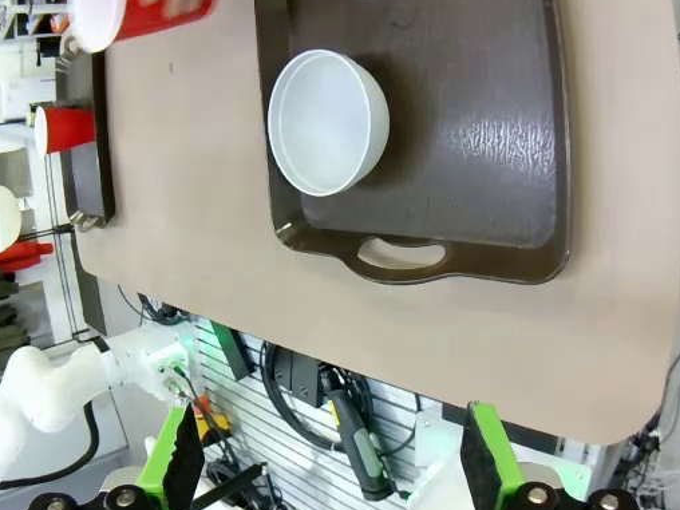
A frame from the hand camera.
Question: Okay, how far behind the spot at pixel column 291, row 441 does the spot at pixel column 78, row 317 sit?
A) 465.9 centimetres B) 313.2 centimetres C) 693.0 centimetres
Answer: B

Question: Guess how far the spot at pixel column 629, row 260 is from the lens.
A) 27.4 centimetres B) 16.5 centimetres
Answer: A

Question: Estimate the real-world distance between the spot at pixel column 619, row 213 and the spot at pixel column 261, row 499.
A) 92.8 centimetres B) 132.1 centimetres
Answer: A

